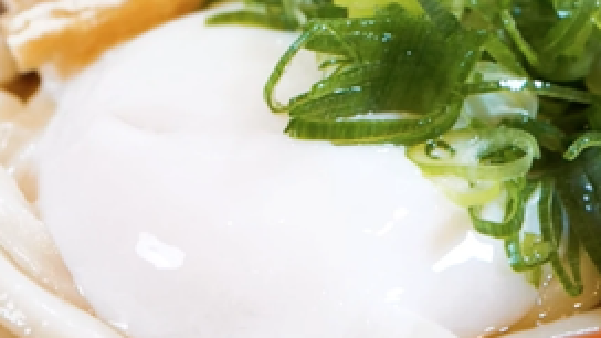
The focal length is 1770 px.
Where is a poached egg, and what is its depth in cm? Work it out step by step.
Position in the image: (257, 222)
Edges: (49, 124), (504, 328)
Apparent size = sqrt((504 - 49)^2 + (328 - 124)^2) = 499 px
Actual size ≈ 5.1 cm
Distance = focal length * actual size / apparent size = 1770 * 5.1 / 499 = 18.1 cm
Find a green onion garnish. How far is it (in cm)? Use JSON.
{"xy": [533, 87], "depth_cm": 18.8}
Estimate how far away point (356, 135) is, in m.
0.181
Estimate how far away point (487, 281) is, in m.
0.179
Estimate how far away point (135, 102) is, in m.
0.193
